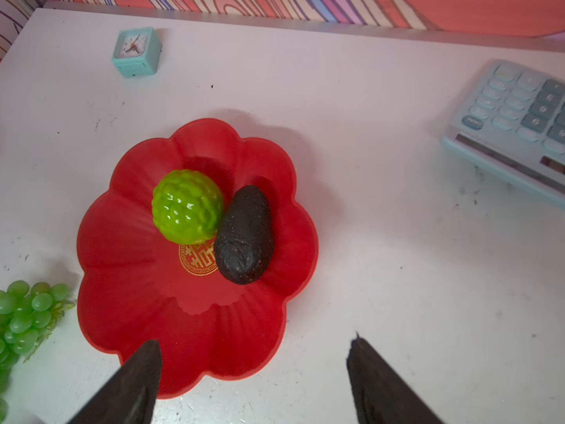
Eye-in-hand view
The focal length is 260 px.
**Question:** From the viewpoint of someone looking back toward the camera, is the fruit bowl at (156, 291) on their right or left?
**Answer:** Right.

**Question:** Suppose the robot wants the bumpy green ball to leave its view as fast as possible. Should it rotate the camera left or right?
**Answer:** Right.

